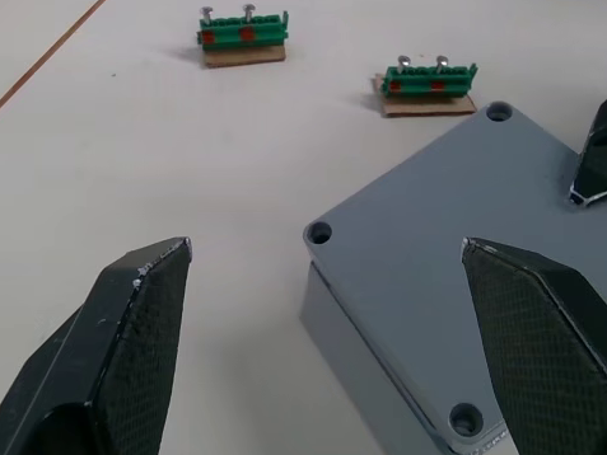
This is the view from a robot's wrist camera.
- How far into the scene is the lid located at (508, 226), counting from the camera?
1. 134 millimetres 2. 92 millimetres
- 1.
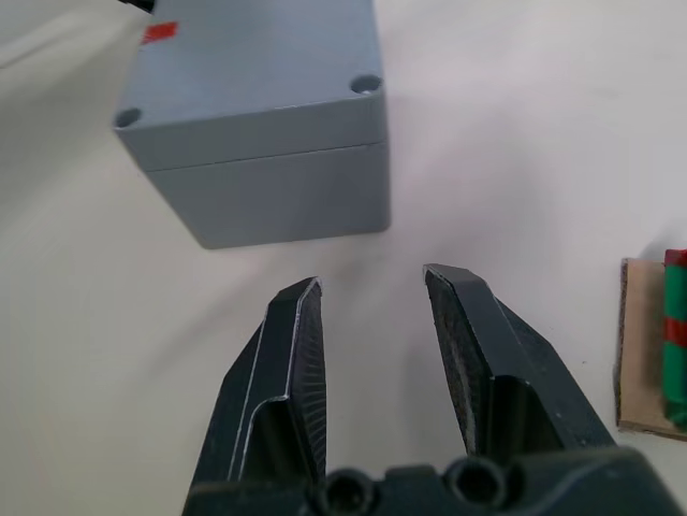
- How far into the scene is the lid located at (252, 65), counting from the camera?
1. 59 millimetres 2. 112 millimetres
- 2.
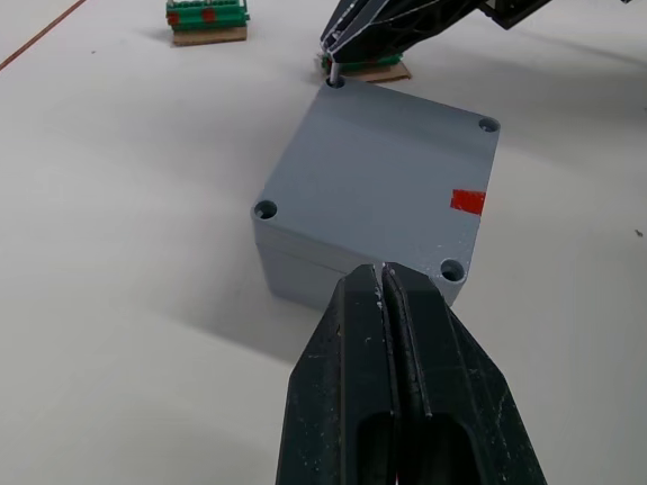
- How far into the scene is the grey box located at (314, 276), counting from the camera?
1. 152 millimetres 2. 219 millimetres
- 1.
